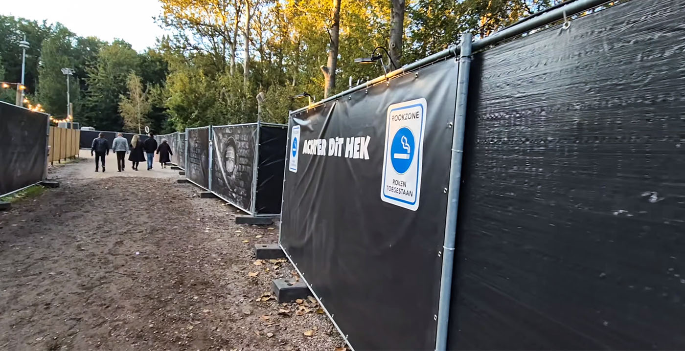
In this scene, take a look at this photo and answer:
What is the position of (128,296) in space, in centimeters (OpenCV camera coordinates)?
(-242, 137, 410)

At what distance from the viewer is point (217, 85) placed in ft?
78.8

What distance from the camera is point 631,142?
1079 millimetres

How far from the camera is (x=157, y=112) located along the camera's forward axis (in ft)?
182

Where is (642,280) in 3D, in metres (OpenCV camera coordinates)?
(0.85, 0.30, 1.03)

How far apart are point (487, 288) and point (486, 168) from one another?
522 mm

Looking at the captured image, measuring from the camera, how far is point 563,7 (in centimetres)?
132

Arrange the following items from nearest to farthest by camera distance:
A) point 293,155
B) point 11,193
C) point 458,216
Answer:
point 458,216
point 293,155
point 11,193

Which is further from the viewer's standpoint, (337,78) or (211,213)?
(337,78)

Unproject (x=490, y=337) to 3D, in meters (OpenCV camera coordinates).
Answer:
(0.63, 0.69, 1.53)

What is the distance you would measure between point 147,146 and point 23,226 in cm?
1327

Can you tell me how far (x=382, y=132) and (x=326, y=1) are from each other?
13004 millimetres

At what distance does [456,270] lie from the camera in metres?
1.76

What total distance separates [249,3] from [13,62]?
77.3 metres

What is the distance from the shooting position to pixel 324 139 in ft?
12.7

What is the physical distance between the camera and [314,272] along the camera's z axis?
3.94 meters

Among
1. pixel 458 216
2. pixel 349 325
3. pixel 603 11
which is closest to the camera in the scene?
pixel 603 11

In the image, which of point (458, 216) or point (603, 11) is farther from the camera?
point (458, 216)

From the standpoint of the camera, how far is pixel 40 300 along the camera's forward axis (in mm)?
3840

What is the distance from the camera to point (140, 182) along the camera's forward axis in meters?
13.8

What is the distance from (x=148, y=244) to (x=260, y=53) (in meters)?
25.2

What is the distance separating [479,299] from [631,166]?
83cm

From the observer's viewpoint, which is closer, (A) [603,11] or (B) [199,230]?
(A) [603,11]
